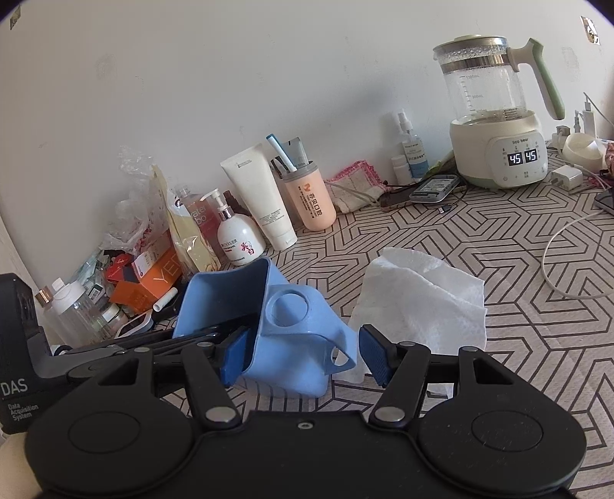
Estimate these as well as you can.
**how long the container near (307, 193) in real life
1: 9.7 inches 2: 4.4 inches**
2

**Find the true width of the container near (307, 193).
1: 1.2 inches 2: 4.6 inches 3: 2.4 inches**
3

**Depth to the white tube near (248, 170), please.
1: 37.7 inches 2: 17.4 inches 3: 8.0 inches**
2

**Along the viewing direction, how far away is the container near (307, 193)?
1: 11.8 inches 2: 17.9 inches**
2

